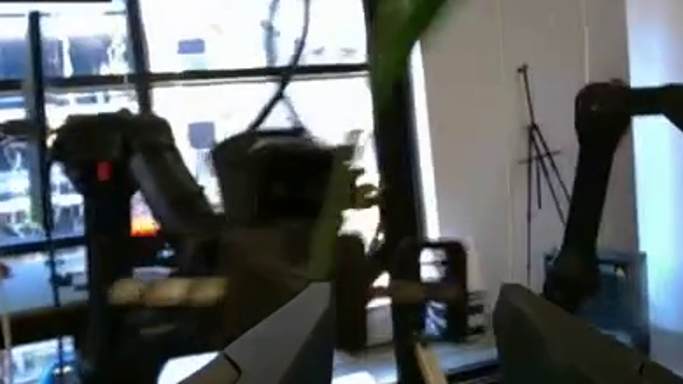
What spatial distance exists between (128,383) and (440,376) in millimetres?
362

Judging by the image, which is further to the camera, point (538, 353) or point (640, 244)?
point (640, 244)

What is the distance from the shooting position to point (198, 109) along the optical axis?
3443 millimetres

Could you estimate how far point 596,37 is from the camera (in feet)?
11.605

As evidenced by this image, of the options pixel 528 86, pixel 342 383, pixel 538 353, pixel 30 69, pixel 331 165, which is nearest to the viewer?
pixel 538 353

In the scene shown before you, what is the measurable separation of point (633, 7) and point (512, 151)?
1068 mm

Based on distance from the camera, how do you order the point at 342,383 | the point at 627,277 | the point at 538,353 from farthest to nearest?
the point at 627,277 → the point at 342,383 → the point at 538,353

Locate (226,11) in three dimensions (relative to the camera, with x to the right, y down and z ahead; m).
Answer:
(-0.675, -1.065, 3.415)

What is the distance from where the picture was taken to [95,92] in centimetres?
327.9

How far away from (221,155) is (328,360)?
0.302m

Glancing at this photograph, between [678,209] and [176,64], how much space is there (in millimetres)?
2988

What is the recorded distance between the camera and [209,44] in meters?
3.410

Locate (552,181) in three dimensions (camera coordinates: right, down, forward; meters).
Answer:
(1.367, -0.067, 3.608)

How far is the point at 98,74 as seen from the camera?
10.719 feet

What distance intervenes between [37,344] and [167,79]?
8.629 feet

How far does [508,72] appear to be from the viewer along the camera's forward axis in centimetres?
355.0

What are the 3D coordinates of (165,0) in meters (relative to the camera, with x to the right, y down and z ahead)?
(-1.003, -1.090, 3.315)

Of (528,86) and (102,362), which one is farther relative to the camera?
(528,86)

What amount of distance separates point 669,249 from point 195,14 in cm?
305.9

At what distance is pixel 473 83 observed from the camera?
3549 mm

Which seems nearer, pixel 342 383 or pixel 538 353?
pixel 538 353

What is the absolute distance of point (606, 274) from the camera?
299.3cm

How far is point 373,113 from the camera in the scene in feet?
2.300
